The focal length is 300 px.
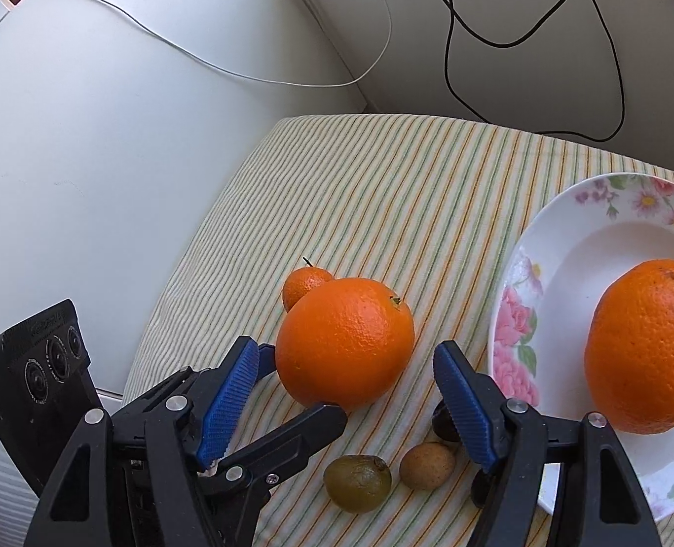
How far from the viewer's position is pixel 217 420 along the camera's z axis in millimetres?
73

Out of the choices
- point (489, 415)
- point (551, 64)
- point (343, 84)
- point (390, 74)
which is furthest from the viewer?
point (343, 84)

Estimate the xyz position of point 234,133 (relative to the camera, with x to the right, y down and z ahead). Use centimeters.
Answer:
(-12.8, -17.2, 33.1)

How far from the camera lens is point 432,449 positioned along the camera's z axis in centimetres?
11.7

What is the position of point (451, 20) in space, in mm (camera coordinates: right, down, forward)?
(134, -299, 247)

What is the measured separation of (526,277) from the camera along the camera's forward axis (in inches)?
4.66

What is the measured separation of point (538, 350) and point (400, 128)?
204mm

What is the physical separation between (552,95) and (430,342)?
35.5 centimetres

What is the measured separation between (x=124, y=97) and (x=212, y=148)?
0.424 feet

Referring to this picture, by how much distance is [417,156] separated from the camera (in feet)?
0.701

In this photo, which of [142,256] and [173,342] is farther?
[142,256]

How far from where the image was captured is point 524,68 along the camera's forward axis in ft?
0.827

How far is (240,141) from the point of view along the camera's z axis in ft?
1.121

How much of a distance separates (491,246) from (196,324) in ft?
0.822

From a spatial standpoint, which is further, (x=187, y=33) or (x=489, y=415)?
(x=187, y=33)

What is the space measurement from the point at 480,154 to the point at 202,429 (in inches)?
8.61

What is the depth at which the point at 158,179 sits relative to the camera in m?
0.284

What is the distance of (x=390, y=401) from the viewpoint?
0.153 meters

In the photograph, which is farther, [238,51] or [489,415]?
[238,51]

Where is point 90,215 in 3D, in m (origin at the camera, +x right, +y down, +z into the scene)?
(-0.257, -0.058, 0.235)

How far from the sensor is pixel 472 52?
0.905 ft

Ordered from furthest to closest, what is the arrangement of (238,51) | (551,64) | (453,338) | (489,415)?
1. (238,51)
2. (551,64)
3. (453,338)
4. (489,415)

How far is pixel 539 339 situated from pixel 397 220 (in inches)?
4.73
